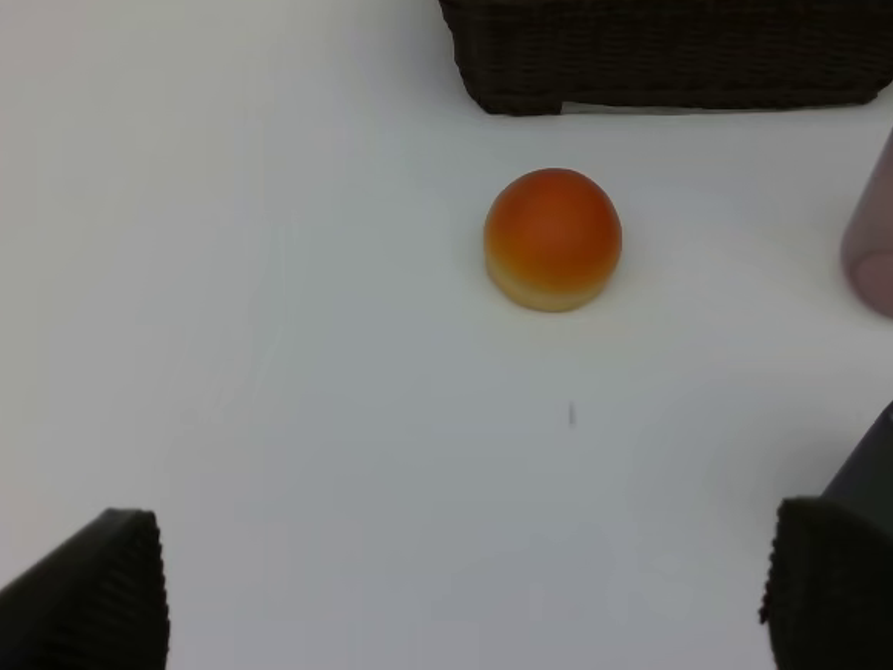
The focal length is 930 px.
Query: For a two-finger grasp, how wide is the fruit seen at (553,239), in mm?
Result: 64mm
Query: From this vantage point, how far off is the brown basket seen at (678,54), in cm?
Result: 48.3cm
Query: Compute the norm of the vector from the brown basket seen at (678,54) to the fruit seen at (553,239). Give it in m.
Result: 0.135m
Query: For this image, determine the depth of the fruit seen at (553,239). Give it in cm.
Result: 42.4cm
